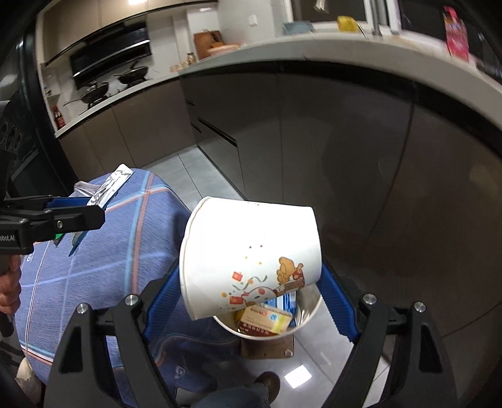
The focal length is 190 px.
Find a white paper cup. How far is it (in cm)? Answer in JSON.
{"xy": [251, 251], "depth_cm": 10.1}
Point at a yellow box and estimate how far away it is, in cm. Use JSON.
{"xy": [266, 320], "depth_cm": 36.2}
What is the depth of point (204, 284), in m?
0.098
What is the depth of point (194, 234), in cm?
11.1
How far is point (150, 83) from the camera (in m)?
1.187
